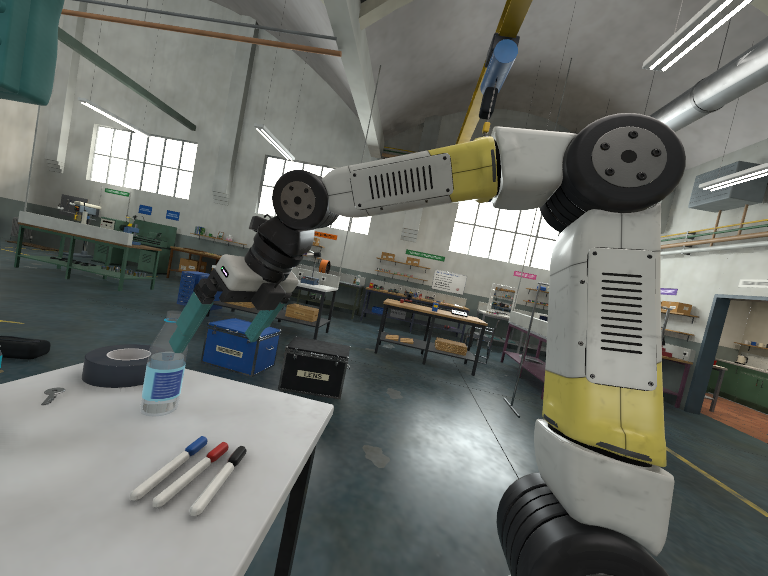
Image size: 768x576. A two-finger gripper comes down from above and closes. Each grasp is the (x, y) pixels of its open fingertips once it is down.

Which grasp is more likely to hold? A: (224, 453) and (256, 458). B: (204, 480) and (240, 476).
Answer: B

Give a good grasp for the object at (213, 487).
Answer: [[208, 478], [232, 483]]

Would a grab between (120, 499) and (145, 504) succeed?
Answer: No

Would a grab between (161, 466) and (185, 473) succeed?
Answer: Yes

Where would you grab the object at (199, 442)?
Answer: [[170, 457], [195, 466]]

